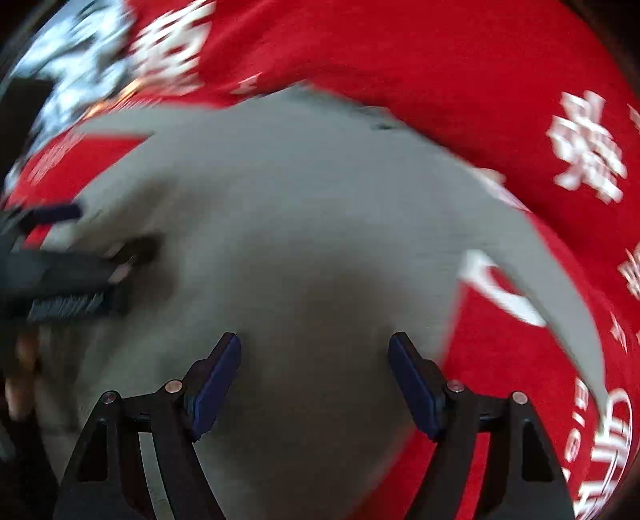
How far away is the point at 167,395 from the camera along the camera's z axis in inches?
2.60

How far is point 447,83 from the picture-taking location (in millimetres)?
203

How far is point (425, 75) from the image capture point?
0.209 meters

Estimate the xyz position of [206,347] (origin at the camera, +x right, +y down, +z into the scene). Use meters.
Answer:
(-0.058, 0.040, 0.118)

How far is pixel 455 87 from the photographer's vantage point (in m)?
0.203

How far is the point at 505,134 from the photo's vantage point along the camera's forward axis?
209mm

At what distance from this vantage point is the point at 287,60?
0.828 ft

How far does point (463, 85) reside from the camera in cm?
19.6

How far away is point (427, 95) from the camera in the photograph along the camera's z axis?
0.742ft

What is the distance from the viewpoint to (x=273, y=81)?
0.281 m

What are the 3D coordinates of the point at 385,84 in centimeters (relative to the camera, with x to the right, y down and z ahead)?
(8.9, -23.8, 23.7)
